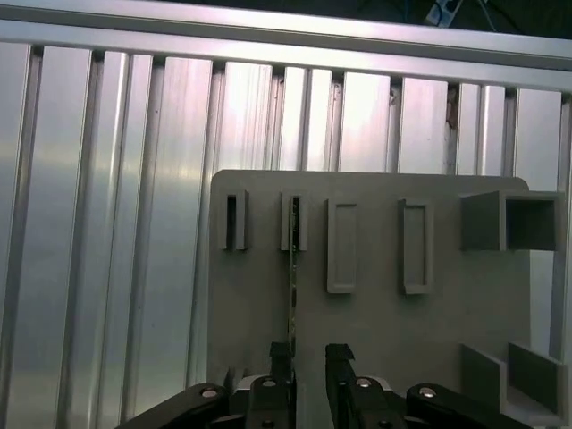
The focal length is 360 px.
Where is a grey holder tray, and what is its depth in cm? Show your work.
Location: (407, 281)
Opposite edges: (209, 298), (529, 302)
Apparent size = sqrt((529 - 209)**2 + (302 - 298)**2) = 320 px
True size ~ 20.6 cm
Distance from the camera = focal length * true size / apparent size = 360 * 20.6 / 320 = 23.2 cm
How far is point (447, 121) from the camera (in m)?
0.241
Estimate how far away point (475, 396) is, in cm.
20.7
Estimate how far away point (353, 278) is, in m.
0.215
